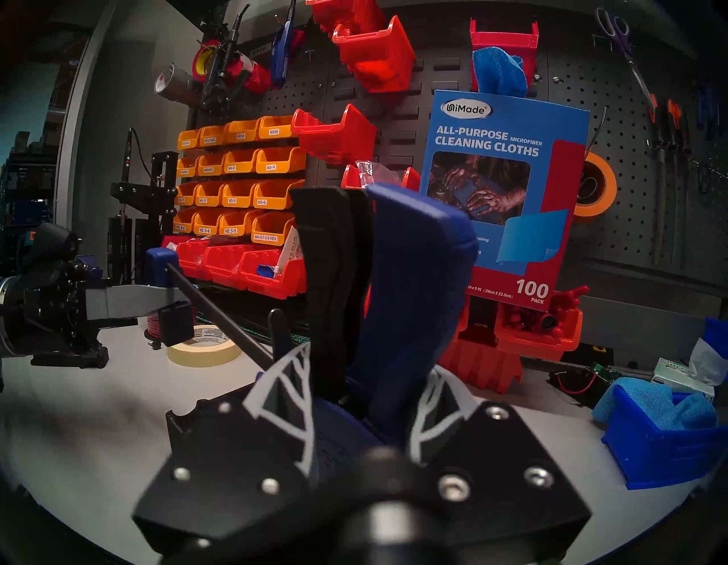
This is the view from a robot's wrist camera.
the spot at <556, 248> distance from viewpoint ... 290 millimeters
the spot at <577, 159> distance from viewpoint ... 263 millimeters
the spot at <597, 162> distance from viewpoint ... 377 millimeters
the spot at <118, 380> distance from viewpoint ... 306 millimeters
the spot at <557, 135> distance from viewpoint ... 266 millimeters
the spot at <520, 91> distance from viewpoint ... 308 millimeters
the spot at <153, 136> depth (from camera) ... 996 millimeters
